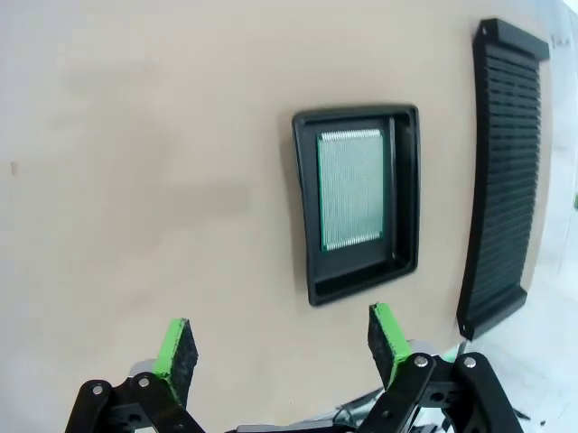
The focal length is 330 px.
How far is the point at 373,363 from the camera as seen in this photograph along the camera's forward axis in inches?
16.84

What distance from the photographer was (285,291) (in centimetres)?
33.6

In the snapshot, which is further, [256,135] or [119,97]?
[256,135]

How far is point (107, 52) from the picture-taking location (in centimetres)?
21.2

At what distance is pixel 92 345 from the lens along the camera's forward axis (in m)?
0.272

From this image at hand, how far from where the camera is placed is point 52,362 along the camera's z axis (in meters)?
0.257

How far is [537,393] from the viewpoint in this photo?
1264 mm

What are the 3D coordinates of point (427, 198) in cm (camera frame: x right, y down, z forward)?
(17.2, -2.8, 37.7)

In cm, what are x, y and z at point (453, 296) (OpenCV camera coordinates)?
(26.1, 11.8, 45.8)

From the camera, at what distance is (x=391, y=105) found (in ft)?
0.950

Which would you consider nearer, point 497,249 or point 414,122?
point 414,122

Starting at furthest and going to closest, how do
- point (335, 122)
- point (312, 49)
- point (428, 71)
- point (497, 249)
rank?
point (497, 249)
point (428, 71)
point (335, 122)
point (312, 49)

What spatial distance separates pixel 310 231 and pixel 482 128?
287 mm

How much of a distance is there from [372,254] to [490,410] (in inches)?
11.85

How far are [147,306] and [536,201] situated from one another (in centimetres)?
64.6

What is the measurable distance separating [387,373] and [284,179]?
0.222 metres

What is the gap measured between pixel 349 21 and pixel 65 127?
280 millimetres

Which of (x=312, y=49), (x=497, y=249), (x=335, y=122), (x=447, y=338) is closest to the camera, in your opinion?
(x=312, y=49)

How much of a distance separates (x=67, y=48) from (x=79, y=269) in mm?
193

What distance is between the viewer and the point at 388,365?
0.103m

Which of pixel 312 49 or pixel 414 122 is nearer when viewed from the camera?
pixel 312 49

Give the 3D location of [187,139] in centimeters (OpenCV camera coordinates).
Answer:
(-8.4, -6.8, 25.9)

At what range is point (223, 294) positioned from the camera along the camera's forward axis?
1.019 ft
